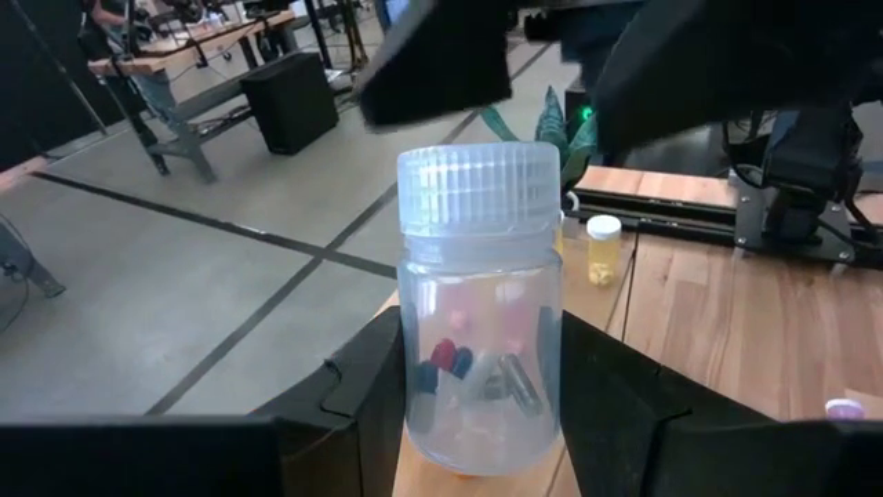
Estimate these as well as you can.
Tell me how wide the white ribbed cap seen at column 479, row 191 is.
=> 17 millimetres
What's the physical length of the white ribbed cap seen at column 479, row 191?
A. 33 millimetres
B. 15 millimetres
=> A. 33 millimetres
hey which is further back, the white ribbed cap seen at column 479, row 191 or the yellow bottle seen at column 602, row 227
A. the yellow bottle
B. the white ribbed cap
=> A. the yellow bottle
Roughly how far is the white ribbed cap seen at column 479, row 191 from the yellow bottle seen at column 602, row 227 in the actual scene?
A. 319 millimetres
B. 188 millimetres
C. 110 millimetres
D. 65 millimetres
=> A. 319 millimetres
